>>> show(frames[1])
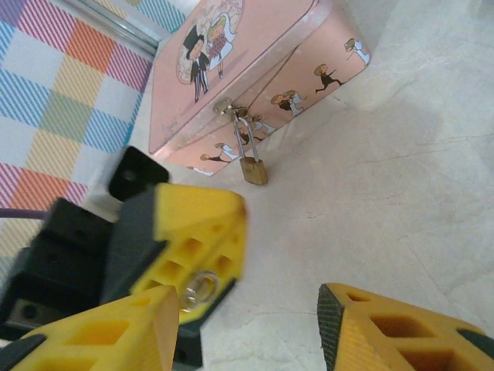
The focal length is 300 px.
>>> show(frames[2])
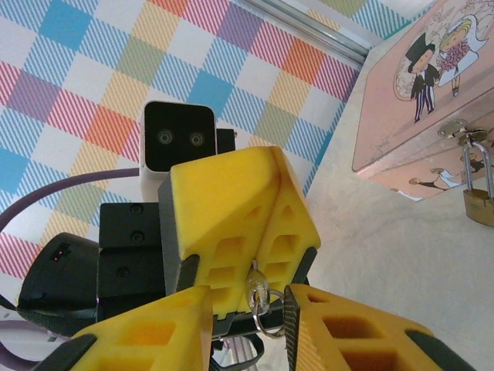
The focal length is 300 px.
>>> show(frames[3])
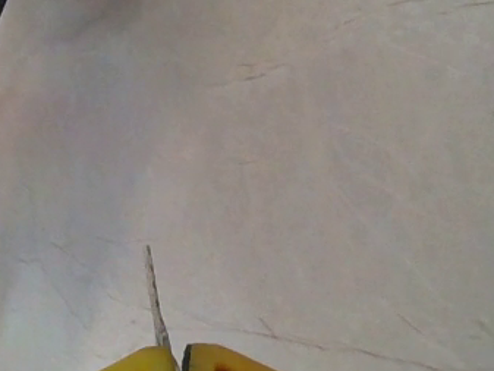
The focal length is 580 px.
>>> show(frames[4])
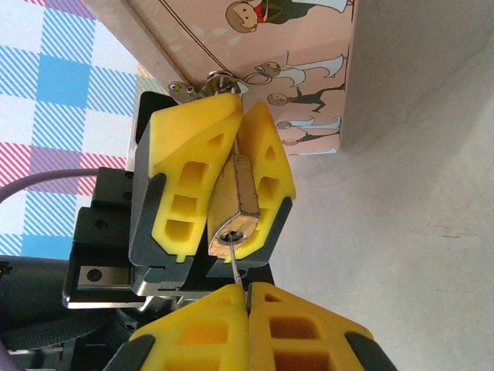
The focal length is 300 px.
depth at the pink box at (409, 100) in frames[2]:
298 mm
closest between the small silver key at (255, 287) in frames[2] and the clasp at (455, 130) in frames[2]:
The small silver key
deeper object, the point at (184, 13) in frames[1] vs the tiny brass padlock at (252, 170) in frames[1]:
The point at (184, 13) in frames[1]
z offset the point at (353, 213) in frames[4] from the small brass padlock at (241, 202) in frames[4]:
121 mm
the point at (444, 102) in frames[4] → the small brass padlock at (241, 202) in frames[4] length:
135 mm
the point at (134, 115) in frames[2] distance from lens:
695 mm
